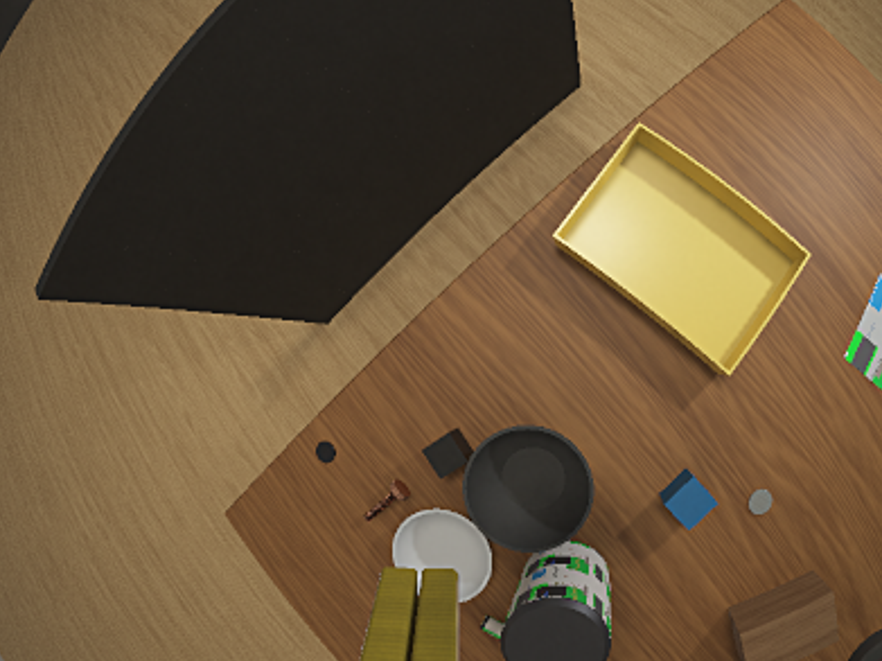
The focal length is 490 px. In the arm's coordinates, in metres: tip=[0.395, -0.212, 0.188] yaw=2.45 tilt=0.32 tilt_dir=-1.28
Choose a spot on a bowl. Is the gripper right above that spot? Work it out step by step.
Bowl: pixel (528, 488)
Spot straight below the gripper: (534, 437)
Offset right in the picture ~ -0.004 m
Offset up in the picture ~ -0.045 m
Picture right, in the arm's axes = (cos(yaw), sin(yaw)) = (cos(2.45), sin(2.45)) = (-0.770, 0.638)
Picture up, in the arm's axes = (-sin(yaw), cos(yaw)) = (-0.638, -0.770)
Move = offset right * picture right + offset up * picture up = -0.004 * (-0.770, 0.638) + (-0.045) * (-0.638, -0.770) = (0.032, 0.032) m
Goal = tip + move = (0.395, -0.212) + (0.032, 0.032) = (0.427, -0.180) m
Length of the move = sqrt(0.032**2 + 0.032**2) = 0.045 m
Lined up (within 0.02 m)? 0.045 >= 0.02, so no
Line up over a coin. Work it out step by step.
Coin: pixel (325, 452)
Spot straight below the gripper: (534, 437)
Offset right in the picture ~ -0.192 m
Offset up in the picture ~ -0.028 m
Picture right, in the arm's axes = (cos(yaw), sin(yaw)) = (cos(2.45), sin(2.45)) = (-0.770, 0.638)
Picture up, in the arm's axes = (-sin(yaw), cos(yaw)) = (-0.638, -0.770)
Move = offset right * picture right + offset up * picture up = -0.192 * (-0.770, 0.638) + (-0.028) * (-0.638, -0.770) = (0.166, -0.101) m
Goal = tip + move = (0.395, -0.212) + (0.166, -0.101) = (0.561, -0.313) m
Length of the move = sqrt(0.166**2 + (-0.101)**2) = 0.194 m
Already lined up (within 0.02 m)? 0.194 >= 0.02, so no
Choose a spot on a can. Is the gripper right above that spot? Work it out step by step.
Can: pixel (560, 617)
Spot straight below the gripper: (534, 437)
Offset right in the picture ~ 0.032 m
Offset up in the picture ~ -0.100 m
Picture right, in the arm's axes = (cos(yaw), sin(yaw)) = (cos(2.45), sin(2.45)) = (-0.770, 0.638)
Picture up, in the arm's axes = (-sin(yaw), cos(yaw)) = (-0.638, -0.770)
Move = offset right * picture right + offset up * picture up = 0.032 * (-0.770, 0.638) + (-0.100) * (-0.638, -0.770) = (0.039, 0.097) m
Goal = tip + move = (0.395, -0.212) + (0.039, 0.097) = (0.434, -0.115) m
Length of the move = sqrt(0.039**2 + 0.097**2) = 0.105 m
Lined up (within 0.02 m)? 0.105 >= 0.02, so no
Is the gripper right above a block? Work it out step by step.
Block: pixel (447, 452)
Spot straight below the gripper: (534, 437)
Offset right in the picture ~ -0.067 m
Offset up in the picture ~ -0.014 m
Picture right, in the arm's axes = (cos(yaw), sin(yaw)) = (cos(2.45), sin(2.45)) = (-0.770, 0.638)
Picture up, in the arm's axes = (-sin(yaw), cos(yaw)) = (-0.638, -0.770)
Move = offset right * picture right + offset up * picture up = -0.067 * (-0.770, 0.638) + (-0.014) * (-0.638, -0.770) = (0.061, -0.032) m
Goal = tip + move = (0.395, -0.212) + (0.061, -0.032) = (0.456, -0.244) m
Length of the move = sqrt(0.061**2 + (-0.032)**2) = 0.069 m
Lined up (within 0.02 m)? 0.069 >= 0.02, so no
